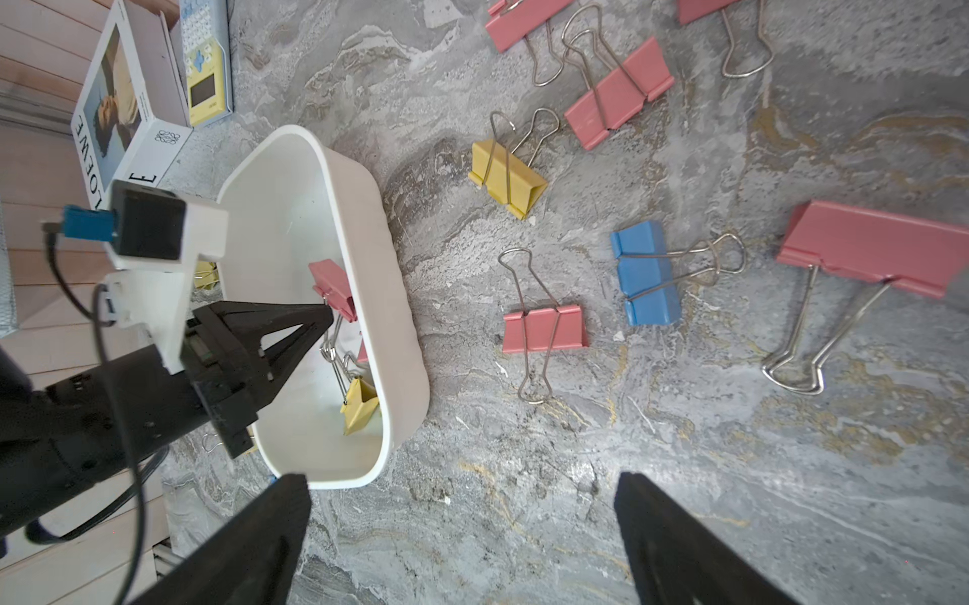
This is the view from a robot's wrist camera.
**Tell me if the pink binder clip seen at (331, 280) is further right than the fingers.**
No.

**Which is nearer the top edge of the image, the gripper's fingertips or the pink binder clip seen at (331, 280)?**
The pink binder clip seen at (331, 280).

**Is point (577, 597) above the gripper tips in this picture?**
No.

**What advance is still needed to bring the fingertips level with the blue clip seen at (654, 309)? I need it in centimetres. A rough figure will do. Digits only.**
10

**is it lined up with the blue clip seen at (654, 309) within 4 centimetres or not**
No.

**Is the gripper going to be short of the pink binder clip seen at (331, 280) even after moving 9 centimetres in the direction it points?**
Yes.

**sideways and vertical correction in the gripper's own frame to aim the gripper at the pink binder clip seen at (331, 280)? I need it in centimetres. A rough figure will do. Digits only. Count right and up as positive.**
-11, -2

